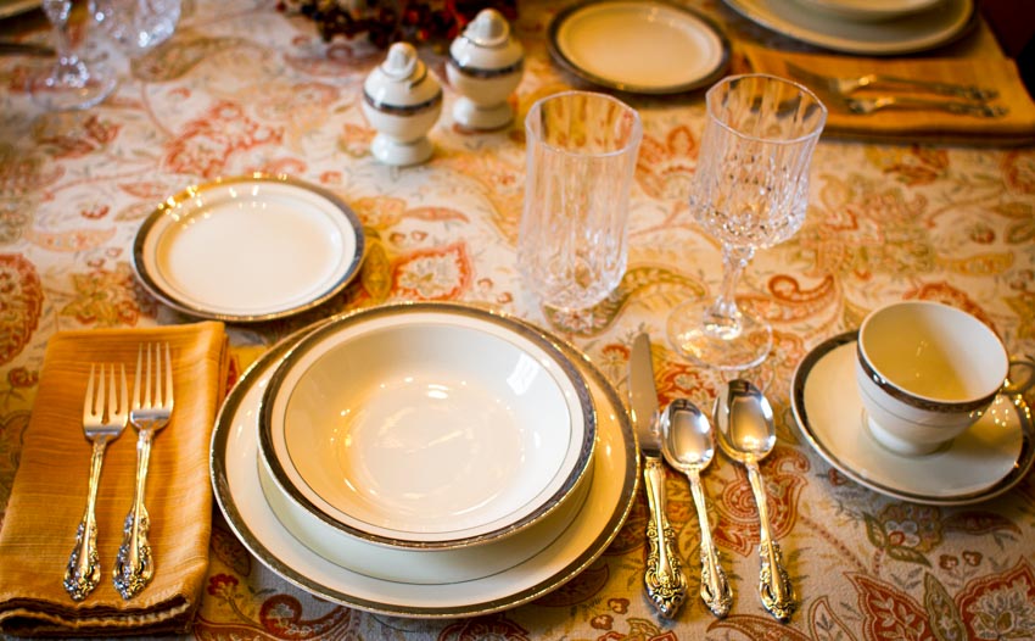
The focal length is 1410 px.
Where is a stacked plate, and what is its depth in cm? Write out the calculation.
Position in the image: (423, 461)
Endpoints: (214, 453), (635, 464)
Span in pixels = √((635 − 214)² + (464 − 453)²) = 421 px
Actual span ≈ 26.5 cm
Distance = focal length × actual span ÷ span in pixels = 1410 × 26.5 ÷ 421 = 88.8 cm
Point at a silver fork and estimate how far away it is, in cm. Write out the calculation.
Position in the image: (146, 428)
Endpoints: (129, 596), (156, 345)
Span in pixels = √((156 − 129)² + (596 − 345)²) = 252 px
Actual span ≈ 15.5 cm
Distance = focal length × actual span ÷ span in pixels = 1410 × 15.5 ÷ 252 = 86.7 cm
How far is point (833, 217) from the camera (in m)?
1.182
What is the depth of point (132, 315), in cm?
103.9
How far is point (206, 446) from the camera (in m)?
0.906
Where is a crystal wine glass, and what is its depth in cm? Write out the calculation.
Position in the image: (745, 204)
Endpoints: (714, 364), (772, 77)
Span in pixels = √((772 − 714)² + (364 − 77)²) = 293 px
Actual span ≈ 20.9 cm
Distance = focal length × actual span ÷ span in pixels = 1410 × 20.9 ÷ 293 = 100.6 cm
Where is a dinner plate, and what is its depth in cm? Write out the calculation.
Position in the image: (403, 592)
Endpoints: (217, 501), (622, 523)
Span in pixels = √((622 − 217)² + (523 − 501)²) = 406 px
Actual span ≈ 24.6 cm
Distance = focal length × actual span ÷ span in pixels = 1410 × 24.6 ÷ 406 = 85.4 cm
